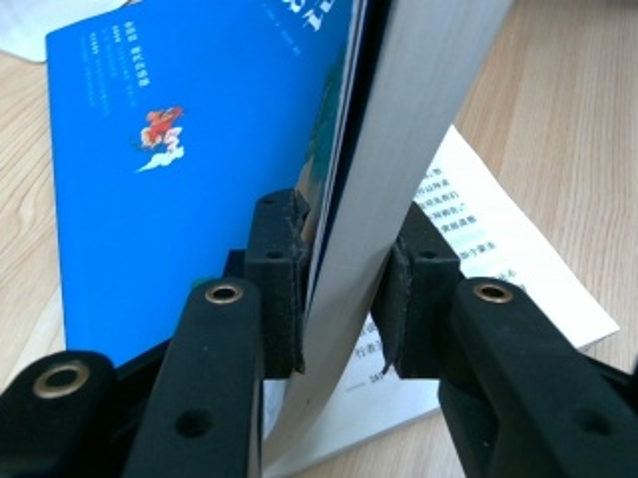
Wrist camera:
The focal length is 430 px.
Give the depth of the blue-covered paperback book at (180, 150) relative to the camera.
[a] 13.8 inches
[b] 28.7 inches
[c] 59.4 inches
[d] 6.7 inches
Answer: d
Is point (280, 435) in front of point (525, 46), as seen from the camera?
[a] No
[b] Yes
Answer: b
I need to know: is point (40, 74) over 7 inches from the camera?
[a] Yes
[b] No
Answer: a
Give the depth of point (497, 102) relative to the camera.
[a] 19.4 inches
[b] 9.3 inches
Answer: b
Depth estimate for point (210, 331), please.
[a] 2.6 inches
[b] 5.0 inches
Answer: a
Tell me the distance between the camera and point (323, 341).
[a] 1.9 inches
[b] 3.6 inches
[c] 1.0 inches
Answer: b
